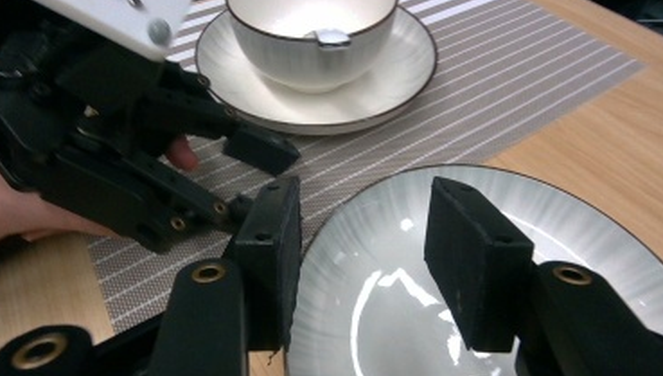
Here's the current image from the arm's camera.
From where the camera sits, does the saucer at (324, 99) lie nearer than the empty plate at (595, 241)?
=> no
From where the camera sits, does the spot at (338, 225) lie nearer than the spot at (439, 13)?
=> yes
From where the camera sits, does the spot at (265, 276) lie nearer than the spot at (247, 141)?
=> yes
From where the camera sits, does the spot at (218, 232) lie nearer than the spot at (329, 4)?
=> yes
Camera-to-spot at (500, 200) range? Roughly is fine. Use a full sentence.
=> The spot at (500, 200) appears at a camera distance of 21 centimetres.
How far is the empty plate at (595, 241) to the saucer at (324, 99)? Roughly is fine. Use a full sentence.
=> The saucer at (324, 99) lies at a distance from the empty plate at (595, 241) of about 19 centimetres.
